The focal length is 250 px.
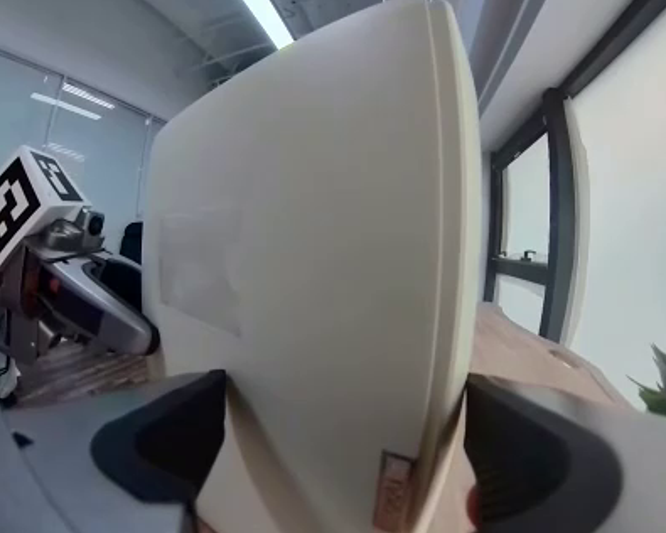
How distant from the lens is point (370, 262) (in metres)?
0.062

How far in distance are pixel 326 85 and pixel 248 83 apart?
39mm

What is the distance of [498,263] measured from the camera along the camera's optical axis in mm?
1748

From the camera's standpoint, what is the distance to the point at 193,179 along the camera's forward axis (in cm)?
9.9

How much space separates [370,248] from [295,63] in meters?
0.067

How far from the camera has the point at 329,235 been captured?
68mm

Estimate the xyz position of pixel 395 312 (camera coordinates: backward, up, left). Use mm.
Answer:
(-59, -11, -15)

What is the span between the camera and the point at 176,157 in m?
0.105

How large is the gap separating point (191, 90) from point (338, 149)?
160.69 inches

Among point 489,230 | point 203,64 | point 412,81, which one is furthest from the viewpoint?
point 203,64

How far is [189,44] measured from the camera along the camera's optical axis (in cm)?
247.7

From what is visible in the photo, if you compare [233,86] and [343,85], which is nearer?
[343,85]

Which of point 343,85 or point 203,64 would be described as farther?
point 203,64

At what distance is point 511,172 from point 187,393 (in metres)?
2.148

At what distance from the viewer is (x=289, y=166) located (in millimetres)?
74

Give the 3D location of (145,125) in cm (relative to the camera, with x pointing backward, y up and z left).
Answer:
(-232.3, 159.2, 218.7)

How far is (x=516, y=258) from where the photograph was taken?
147.9 cm

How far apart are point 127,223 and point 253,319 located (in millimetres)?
3201

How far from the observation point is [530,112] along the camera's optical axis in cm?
107.7

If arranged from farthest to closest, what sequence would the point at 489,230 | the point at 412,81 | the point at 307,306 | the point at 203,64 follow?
1. the point at 203,64
2. the point at 489,230
3. the point at 307,306
4. the point at 412,81

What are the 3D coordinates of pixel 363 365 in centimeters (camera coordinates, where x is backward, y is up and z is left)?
(-6.4, -2.6, -0.8)

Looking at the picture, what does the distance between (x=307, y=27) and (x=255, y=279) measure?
3.263 metres

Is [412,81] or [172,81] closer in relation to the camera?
[412,81]
